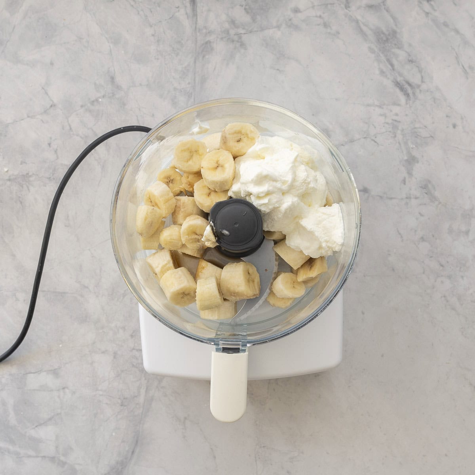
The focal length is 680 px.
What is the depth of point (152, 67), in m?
0.704
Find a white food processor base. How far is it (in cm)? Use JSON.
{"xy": [261, 357], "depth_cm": 60.7}
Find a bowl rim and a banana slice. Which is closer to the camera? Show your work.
Bowl rim: at (238, 103), depth: about 59.6 cm
Banana slice: at (218, 170), depth: about 53.0 cm
Depths: 53.0 < 59.6
Closer: banana slice
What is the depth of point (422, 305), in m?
0.705
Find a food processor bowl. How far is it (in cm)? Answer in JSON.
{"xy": [263, 314], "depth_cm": 59.0}
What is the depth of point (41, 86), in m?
0.713
